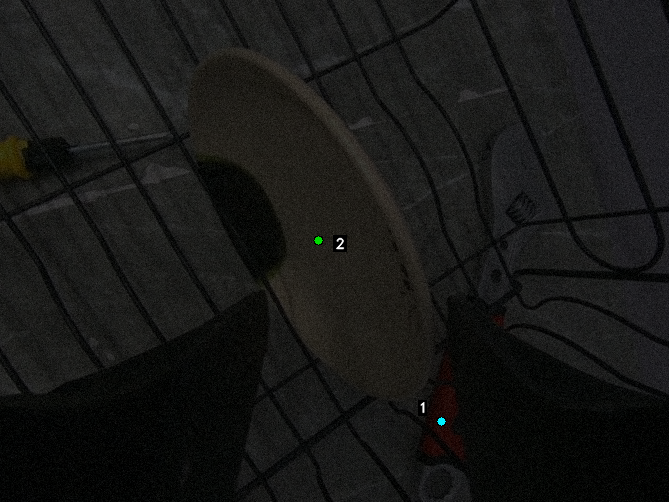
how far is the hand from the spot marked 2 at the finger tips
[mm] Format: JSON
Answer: {"result_mm": 59}
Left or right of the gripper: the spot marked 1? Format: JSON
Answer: {"result": "right"}
